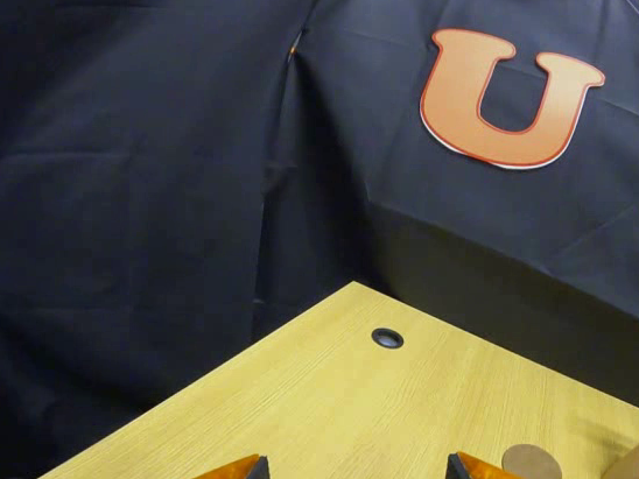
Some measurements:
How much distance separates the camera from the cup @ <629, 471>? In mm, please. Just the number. 228
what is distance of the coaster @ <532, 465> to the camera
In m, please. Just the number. 0.298
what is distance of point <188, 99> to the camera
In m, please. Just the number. 0.561
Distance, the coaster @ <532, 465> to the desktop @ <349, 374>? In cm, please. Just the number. 26.6
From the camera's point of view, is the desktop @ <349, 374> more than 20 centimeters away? Yes
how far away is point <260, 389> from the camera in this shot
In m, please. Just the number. 0.366
